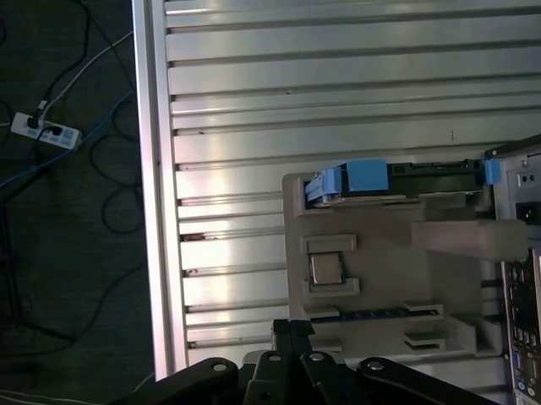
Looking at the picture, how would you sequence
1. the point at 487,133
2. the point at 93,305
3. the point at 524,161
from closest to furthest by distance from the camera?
the point at 524,161
the point at 487,133
the point at 93,305

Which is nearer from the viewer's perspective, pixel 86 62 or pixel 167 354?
pixel 167 354

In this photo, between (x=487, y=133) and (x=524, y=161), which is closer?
(x=524, y=161)

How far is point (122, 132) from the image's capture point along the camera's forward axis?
1217 mm

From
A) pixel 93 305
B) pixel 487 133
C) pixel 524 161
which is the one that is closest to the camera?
pixel 524 161

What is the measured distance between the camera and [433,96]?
1.273 feet

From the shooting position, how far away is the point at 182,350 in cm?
36.9

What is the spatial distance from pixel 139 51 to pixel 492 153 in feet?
1.362

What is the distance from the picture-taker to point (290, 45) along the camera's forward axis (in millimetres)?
387

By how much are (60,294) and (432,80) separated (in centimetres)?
131.5

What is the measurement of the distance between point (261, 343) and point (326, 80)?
1.009ft

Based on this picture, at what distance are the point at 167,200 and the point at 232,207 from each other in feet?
0.238

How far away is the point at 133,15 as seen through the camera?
0.382 meters

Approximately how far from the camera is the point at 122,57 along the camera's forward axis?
123.1 centimetres

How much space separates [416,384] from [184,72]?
38.0 centimetres

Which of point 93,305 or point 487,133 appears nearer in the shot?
point 487,133

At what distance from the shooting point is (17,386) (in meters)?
1.168

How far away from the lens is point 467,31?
1.284ft

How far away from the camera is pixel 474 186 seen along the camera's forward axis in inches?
8.92

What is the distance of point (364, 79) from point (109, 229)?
42.82 inches

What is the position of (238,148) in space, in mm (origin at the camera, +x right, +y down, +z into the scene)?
(-34, -67, 381)

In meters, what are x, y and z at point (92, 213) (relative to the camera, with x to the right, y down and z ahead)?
(-0.636, 0.023, 1.200)

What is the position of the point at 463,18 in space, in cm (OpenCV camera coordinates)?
(23.0, -22.5, 39.2)
